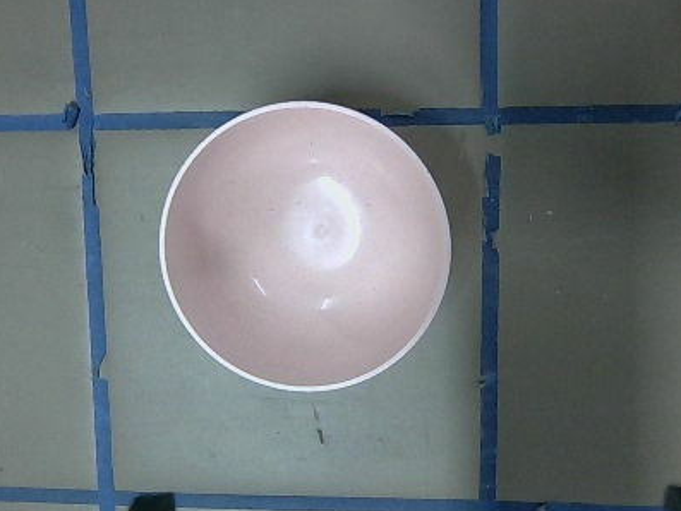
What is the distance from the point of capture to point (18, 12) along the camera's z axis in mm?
465

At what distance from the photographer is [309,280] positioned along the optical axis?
1.544 feet

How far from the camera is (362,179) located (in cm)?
45.2

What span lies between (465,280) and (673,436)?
154 mm

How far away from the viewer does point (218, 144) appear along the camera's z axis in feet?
1.34

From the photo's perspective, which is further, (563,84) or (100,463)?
(100,463)

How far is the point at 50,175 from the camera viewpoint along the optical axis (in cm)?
48.1

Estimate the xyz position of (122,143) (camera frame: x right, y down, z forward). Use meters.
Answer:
(-0.130, -0.067, 0.473)

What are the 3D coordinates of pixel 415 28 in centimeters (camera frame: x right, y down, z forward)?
(4.3, -12.9, 44.4)

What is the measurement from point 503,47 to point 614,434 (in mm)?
238

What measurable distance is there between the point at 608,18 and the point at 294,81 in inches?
7.07

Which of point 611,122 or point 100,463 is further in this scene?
point 100,463

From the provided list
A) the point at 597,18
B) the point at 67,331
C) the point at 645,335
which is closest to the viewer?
the point at 597,18

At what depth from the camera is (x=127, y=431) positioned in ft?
1.66

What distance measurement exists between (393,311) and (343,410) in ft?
0.28

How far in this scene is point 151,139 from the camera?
471 millimetres

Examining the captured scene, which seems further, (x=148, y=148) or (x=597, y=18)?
(x=148, y=148)

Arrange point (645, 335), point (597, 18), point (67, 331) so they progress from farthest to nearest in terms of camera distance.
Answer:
1. point (67, 331)
2. point (645, 335)
3. point (597, 18)

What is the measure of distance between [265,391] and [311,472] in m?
0.06

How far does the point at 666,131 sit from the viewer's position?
44.0cm

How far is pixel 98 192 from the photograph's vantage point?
480 mm

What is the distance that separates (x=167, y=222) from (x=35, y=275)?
13.2cm

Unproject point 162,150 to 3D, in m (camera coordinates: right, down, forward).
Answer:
(-0.106, -0.063, 0.472)
